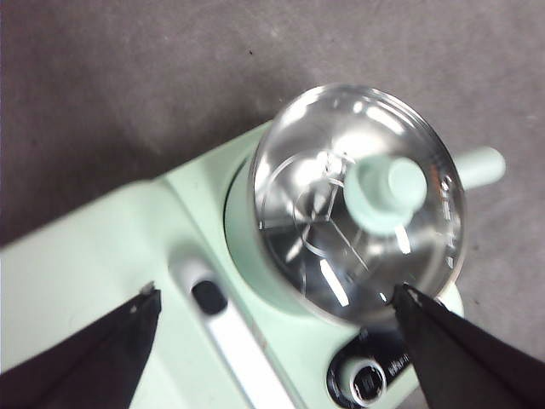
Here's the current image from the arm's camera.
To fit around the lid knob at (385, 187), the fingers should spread 0.05 m.
